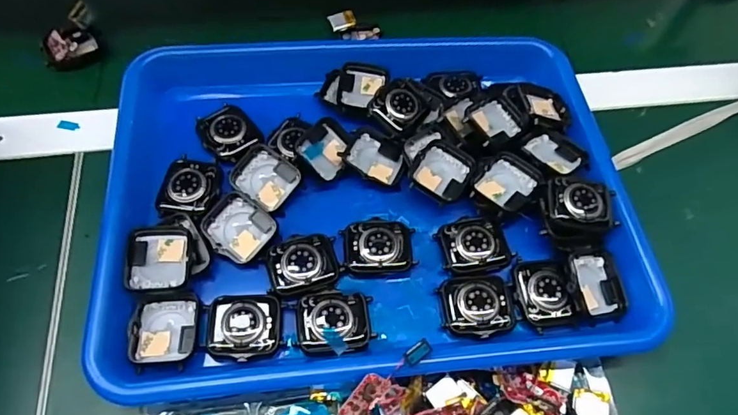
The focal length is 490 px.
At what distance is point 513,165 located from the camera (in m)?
0.338

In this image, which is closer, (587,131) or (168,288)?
(168,288)

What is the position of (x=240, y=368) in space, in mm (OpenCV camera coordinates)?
(-73, 91, 273)

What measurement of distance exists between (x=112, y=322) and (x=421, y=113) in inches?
9.43

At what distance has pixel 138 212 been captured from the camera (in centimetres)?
30.7

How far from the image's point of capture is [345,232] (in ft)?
1.028

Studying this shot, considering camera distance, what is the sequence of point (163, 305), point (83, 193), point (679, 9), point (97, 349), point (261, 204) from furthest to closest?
1. point (679, 9)
2. point (83, 193)
3. point (261, 204)
4. point (163, 305)
5. point (97, 349)

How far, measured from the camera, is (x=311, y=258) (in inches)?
11.69

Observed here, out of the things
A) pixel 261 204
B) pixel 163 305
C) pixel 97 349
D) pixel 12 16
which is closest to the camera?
pixel 97 349

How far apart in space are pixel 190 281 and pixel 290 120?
13.6cm

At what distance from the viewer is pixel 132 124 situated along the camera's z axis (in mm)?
321

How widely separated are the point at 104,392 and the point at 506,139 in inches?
11.38

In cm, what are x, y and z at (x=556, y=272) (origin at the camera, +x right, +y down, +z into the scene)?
(11.6, 4.0, 30.5)

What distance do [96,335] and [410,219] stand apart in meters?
0.198

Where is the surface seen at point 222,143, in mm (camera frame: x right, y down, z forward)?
(-101, -44, 337)

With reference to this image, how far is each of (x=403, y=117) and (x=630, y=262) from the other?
0.571ft

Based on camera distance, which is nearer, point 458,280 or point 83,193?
point 458,280

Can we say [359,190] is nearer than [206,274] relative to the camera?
No

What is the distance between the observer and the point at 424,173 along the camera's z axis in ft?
1.086

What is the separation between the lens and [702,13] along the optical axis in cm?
91.0

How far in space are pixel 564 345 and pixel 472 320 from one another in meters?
0.055

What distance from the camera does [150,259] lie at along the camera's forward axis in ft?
0.956

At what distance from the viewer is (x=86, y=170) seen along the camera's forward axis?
0.358 metres
